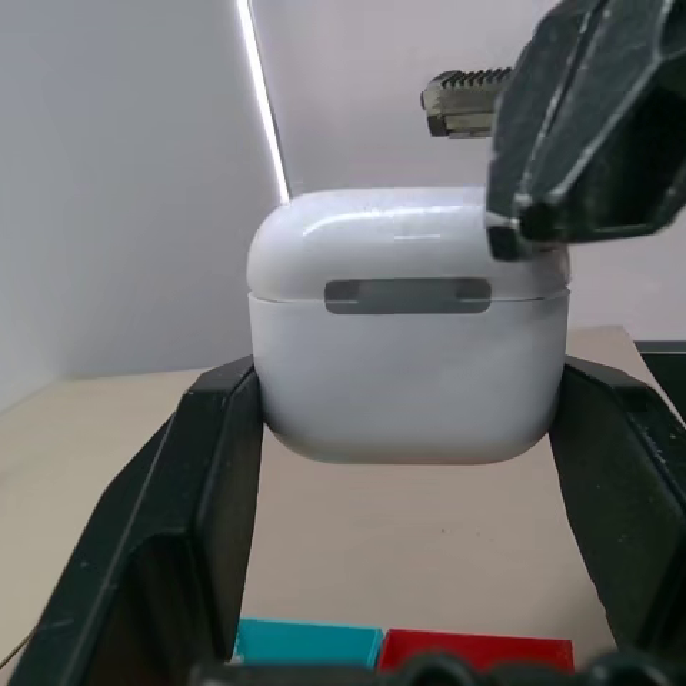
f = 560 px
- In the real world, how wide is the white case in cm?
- Close to 4.6 centimetres.
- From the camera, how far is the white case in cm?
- I'd estimate 7.9 centimetres.
